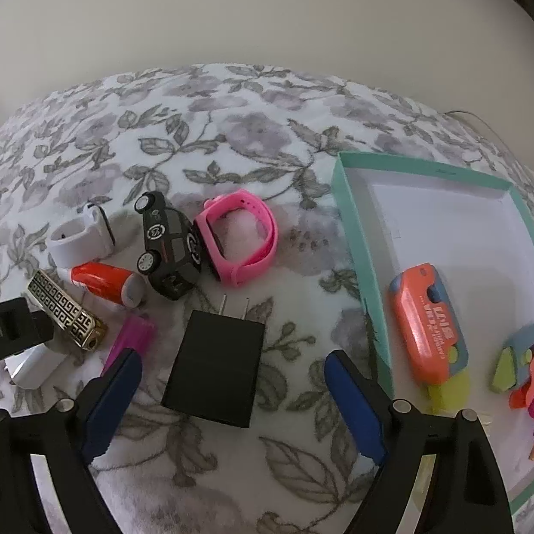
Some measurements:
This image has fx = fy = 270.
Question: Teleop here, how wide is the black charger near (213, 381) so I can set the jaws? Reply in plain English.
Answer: About 3.7 centimeters across.

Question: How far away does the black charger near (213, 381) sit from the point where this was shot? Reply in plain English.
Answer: That's 11.2 centimeters.

